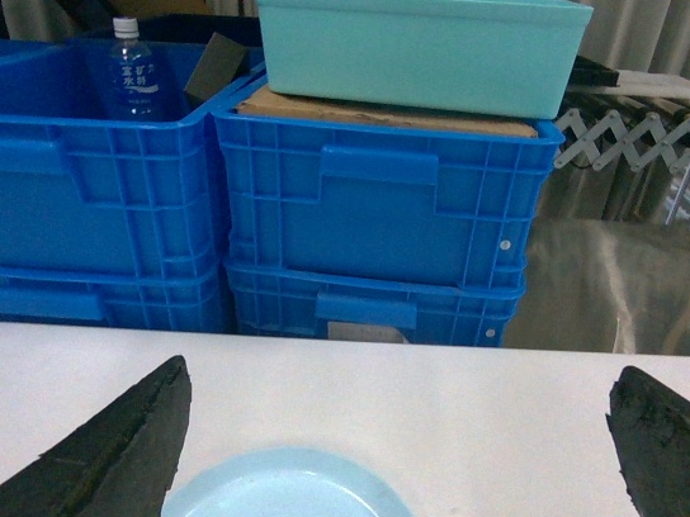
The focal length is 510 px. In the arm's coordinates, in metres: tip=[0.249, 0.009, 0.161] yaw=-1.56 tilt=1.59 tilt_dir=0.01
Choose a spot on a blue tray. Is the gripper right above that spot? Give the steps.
Blue tray: pixel (289, 504)
Going straight down, the gripper lands: below the picture
Error right in the picture ≈ -0.044 m
Error up in the picture ≈ 0.148 m
Picture right, in the arm's axes = (cos(yaw), sin(yaw)) = (cos(-1.56), sin(-1.56)) = (0.011, -1.000)
Picture up, in the arm's axes = (-sin(yaw), cos(yaw)) = (1.000, 0.011)
Move = error right × picture right + error up × picture up = -0.044 × (0.011, -1.000) + 0.148 × (1.000, 0.011) = (0.148, 0.046) m
New position = tip + move = (0.249, 0.009) + (0.148, 0.046) = (0.397, 0.055) m
Distance to move = √(0.148² + 0.046²) = 0.155 m
Lined up (within 0.02 m)? 0.155 ≥ 0.02, so no
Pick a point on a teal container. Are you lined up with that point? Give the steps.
Teal container: pixel (416, 42)
Going straight down, the gripper lands: below the picture
Error right in the picture ≈ 0.043 m
Error up in the picture ≈ 0.441 m
Picture right, in the arm's axes = (cos(yaw), sin(yaw)) = (cos(-1.56), sin(-1.56)) = (0.011, -1.000)
Picture up, in the arm's axes = (-sin(yaw), cos(yaw)) = (1.000, 0.011)
Move = error right × picture right + error up × picture up = 0.043 × (0.011, -1.000) + 0.441 × (1.000, 0.011) = (0.441, -0.038) m
New position = tip + move = (0.249, 0.009) + (0.441, -0.038) = (0.690, -0.029) m
Distance to move = √(0.441² + (-0.038)²) = 0.443 m
Lined up (within 0.02 m)? 0.443 ≥ 0.02, so no
